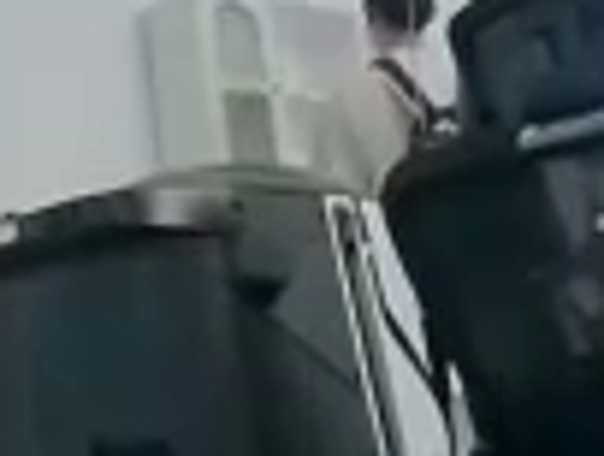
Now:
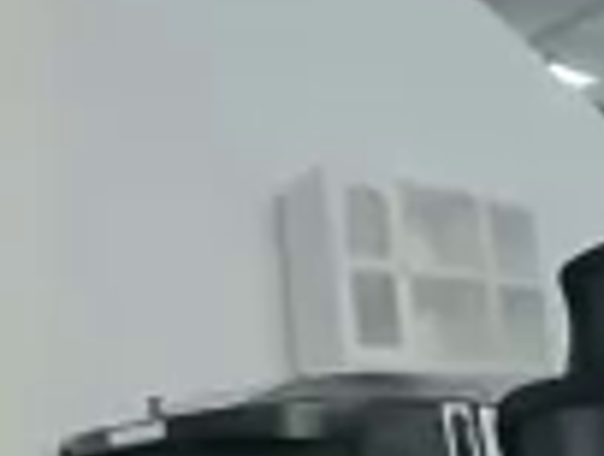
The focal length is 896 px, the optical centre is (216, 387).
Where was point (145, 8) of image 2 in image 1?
out of view
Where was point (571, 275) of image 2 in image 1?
[461, 29]
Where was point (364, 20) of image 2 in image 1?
out of view
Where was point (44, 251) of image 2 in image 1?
out of view
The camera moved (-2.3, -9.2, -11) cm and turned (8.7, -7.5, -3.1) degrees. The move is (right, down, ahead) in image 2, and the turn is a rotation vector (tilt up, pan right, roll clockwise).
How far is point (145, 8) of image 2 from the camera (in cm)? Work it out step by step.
Same point in image 1: out of view, so can't triangulate
Estimated depth: about 263.5 cm
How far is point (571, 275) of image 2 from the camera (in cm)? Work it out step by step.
Same point in image 1: (461, 29)
Lens distortion: too large to triangulate
Estimated depth: about 102.4 cm
